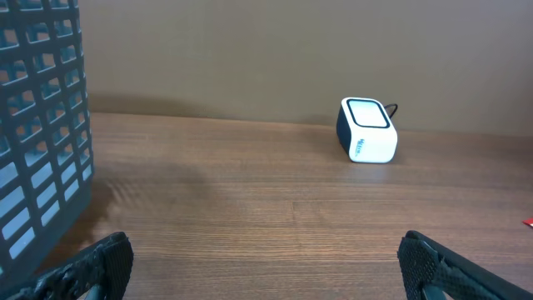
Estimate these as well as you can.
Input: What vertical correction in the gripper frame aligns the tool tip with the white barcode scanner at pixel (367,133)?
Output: 11.3 centimetres down
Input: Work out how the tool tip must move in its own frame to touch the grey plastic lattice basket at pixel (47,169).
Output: 19.9 centimetres to the left / 5.0 centimetres down / 13.9 centimetres forward
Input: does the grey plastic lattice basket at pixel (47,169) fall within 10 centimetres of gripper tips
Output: no
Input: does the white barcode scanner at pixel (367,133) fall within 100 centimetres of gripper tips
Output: yes
